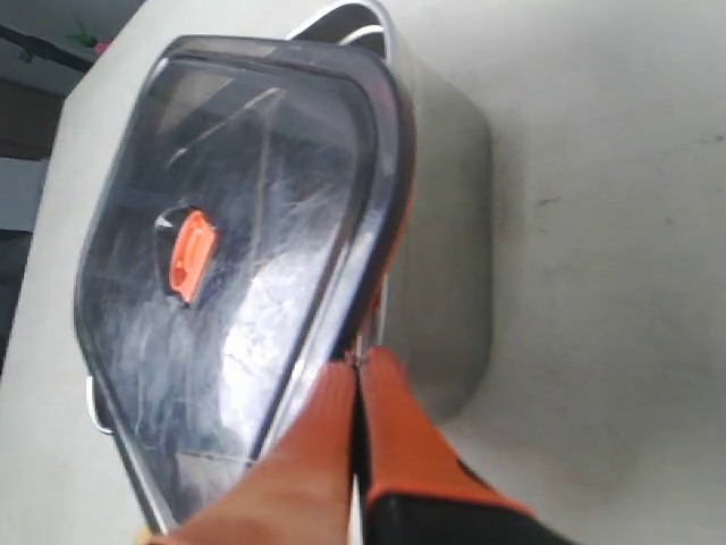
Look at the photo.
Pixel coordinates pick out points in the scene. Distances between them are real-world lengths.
The segment joining the point at x=422, y=375 and the point at x=263, y=21 has a length of 312 millimetres.
From where the picture was taken, the point at x=279, y=340 is about 138 millimetres away.
A string stretched from the point at x=474, y=125 to the point at x=216, y=252 would measure 97 millimetres.
The distance from the point at x=153, y=118 to the point at x=399, y=310 is 161 millimetres.
The range from the camera to the point at x=474, y=125 is 194 millimetres.
Compared with the point at x=399, y=310, the point at x=153, y=118 is farther from the lens by 104 millimetres.
